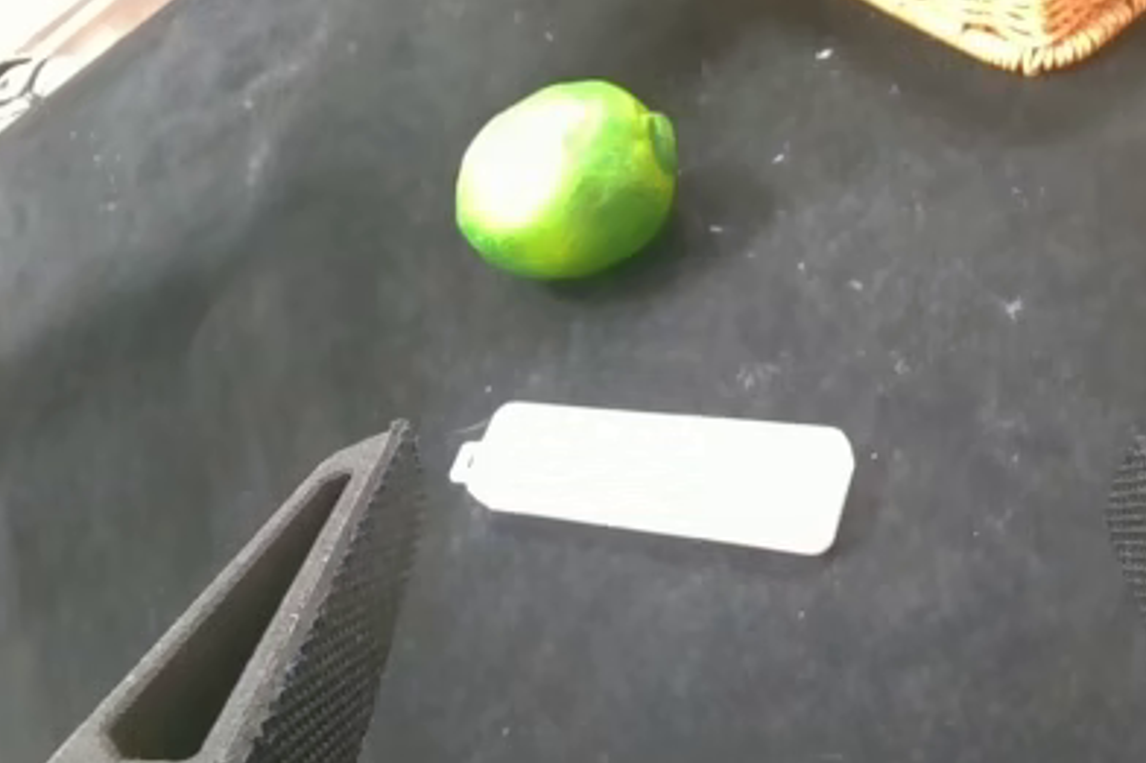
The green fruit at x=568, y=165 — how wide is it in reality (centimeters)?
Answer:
roughly 7.5 cm
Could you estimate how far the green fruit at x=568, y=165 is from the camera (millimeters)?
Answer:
roughly 315 mm
